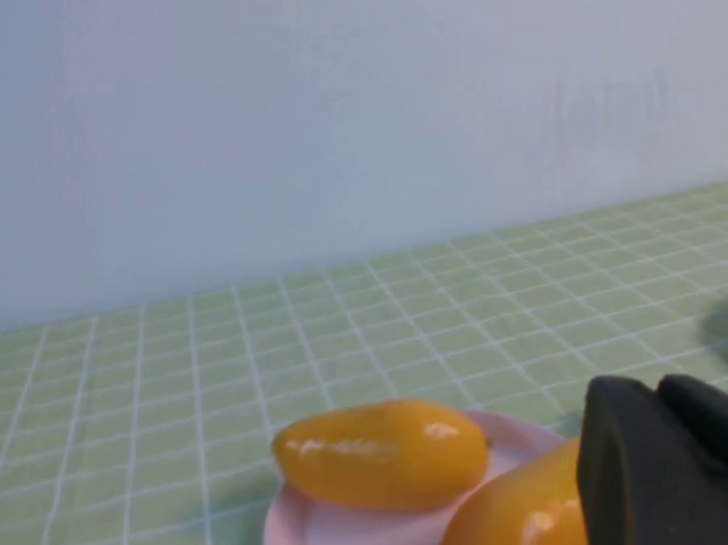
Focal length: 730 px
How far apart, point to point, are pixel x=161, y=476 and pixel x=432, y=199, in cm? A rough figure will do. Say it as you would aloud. Forty-four centimetres
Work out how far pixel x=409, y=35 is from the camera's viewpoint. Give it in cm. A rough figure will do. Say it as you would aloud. Seventy-four centimetres
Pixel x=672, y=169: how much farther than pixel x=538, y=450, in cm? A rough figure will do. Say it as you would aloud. Forty-three centimetres
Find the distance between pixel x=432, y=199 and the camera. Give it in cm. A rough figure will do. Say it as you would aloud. Eighty-one centimetres
